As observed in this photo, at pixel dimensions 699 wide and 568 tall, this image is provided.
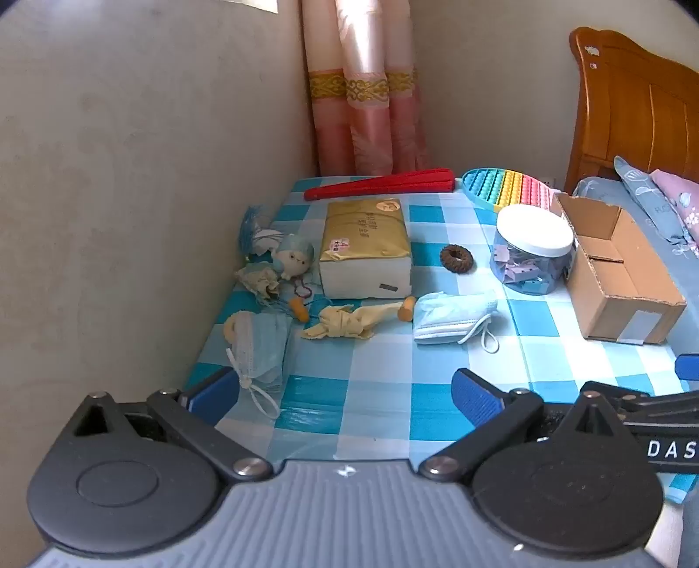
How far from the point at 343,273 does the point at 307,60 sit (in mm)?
571

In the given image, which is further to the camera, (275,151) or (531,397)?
(275,151)

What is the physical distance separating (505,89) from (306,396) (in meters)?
1.279

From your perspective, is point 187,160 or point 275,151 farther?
point 275,151

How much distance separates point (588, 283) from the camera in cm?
28.1

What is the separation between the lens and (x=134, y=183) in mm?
213

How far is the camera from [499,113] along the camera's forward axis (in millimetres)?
1028

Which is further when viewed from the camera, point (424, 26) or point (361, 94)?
point (424, 26)

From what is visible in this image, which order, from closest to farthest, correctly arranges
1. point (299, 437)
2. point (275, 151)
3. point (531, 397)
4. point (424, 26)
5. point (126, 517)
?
point (126, 517), point (531, 397), point (299, 437), point (275, 151), point (424, 26)

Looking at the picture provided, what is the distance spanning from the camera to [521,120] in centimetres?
102.2

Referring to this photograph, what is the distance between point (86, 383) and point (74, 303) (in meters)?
0.058

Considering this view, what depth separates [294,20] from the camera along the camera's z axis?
50.7 cm

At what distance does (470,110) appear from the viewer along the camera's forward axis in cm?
105.0

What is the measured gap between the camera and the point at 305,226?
0.501m

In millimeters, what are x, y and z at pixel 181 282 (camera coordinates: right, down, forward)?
(-165, -12, 295)

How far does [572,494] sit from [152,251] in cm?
30.6

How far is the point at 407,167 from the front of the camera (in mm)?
773

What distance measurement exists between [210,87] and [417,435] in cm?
41.3

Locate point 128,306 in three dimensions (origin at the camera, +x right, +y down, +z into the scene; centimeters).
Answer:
(-17.6, 1.0, 22.1)

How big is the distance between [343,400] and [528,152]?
130.9cm

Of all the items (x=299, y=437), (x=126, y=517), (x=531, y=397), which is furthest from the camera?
(x=299, y=437)

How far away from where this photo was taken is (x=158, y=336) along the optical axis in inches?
10.27

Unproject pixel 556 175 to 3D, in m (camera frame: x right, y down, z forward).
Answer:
(0.912, -0.513, 1.132)
